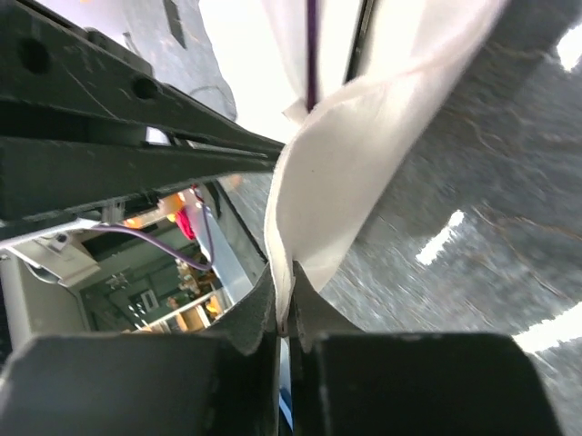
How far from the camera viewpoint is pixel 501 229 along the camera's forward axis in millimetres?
102

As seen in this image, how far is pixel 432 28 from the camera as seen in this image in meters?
0.094

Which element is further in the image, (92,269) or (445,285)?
(92,269)

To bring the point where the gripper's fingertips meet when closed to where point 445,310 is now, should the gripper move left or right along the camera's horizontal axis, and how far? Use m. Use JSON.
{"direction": "right", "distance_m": 0.064}

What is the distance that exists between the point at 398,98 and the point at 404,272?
0.280 feet

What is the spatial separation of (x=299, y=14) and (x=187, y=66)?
0.227 m

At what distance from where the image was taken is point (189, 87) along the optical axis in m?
0.365

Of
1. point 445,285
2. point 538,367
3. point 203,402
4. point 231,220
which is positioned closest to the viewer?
point 203,402

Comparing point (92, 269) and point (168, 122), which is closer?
point (168, 122)

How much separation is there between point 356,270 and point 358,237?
26mm

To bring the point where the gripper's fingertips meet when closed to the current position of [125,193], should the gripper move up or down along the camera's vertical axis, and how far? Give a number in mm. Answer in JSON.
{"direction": "up", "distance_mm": 29}

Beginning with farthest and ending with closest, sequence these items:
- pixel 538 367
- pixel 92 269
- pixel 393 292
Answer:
pixel 92 269, pixel 393 292, pixel 538 367

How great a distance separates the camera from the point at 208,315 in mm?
3737

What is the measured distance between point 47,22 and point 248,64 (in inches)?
5.25

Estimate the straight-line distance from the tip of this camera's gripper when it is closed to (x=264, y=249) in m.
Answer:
0.225

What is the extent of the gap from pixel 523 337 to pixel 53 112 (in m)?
0.159

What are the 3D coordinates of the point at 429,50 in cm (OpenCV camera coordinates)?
(3.8, -4.5, 9.5)

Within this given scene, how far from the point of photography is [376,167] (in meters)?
0.120

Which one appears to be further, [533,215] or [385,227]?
[385,227]

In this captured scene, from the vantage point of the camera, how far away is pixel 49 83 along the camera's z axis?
0.294ft

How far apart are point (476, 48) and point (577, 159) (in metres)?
0.035

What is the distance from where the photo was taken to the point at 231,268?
617mm

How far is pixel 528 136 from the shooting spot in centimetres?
8.4

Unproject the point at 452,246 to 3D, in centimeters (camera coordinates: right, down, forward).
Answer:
(5.7, 1.0, 12.3)

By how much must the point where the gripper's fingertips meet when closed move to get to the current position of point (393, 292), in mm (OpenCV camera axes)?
(52, 15, 23)

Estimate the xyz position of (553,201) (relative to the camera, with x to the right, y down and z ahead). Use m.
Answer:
(0.064, -0.004, 0.085)

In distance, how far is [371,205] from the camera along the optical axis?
0.486ft
